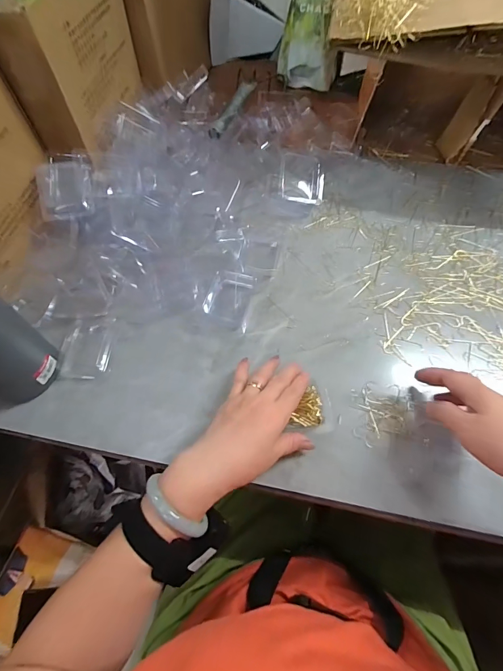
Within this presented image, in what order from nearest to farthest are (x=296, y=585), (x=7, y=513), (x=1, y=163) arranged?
(x=296, y=585), (x=1, y=163), (x=7, y=513)

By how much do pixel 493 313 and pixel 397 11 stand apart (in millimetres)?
421

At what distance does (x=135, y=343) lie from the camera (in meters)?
0.474

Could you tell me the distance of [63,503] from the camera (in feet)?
2.221

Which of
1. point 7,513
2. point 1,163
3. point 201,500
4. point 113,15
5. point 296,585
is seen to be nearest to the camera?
point 201,500

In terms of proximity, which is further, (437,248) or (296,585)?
(437,248)

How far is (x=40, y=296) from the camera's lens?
520 mm

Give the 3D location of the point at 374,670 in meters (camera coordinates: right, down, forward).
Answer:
(0.082, 0.221, 0.259)

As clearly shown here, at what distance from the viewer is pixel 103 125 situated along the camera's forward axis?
0.558m

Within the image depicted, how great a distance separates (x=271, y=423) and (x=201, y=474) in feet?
0.256

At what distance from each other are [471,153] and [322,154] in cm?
30.3

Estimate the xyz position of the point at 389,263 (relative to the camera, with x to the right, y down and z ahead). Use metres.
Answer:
(0.212, -0.115, 0.534)

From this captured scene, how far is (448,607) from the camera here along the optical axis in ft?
1.597

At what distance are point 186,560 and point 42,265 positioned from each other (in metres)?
0.450

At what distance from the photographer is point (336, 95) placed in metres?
0.773

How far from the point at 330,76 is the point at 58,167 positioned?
2.114 ft

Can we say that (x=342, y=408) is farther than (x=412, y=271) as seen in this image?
No

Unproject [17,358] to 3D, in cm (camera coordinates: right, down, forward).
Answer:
(-27.4, 2.4, 41.1)

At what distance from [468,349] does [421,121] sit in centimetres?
54.7

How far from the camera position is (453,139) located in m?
0.626

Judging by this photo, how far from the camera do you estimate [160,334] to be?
0.481 metres

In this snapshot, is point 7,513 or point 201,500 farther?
point 7,513

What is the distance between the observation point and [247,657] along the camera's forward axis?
0.822ft
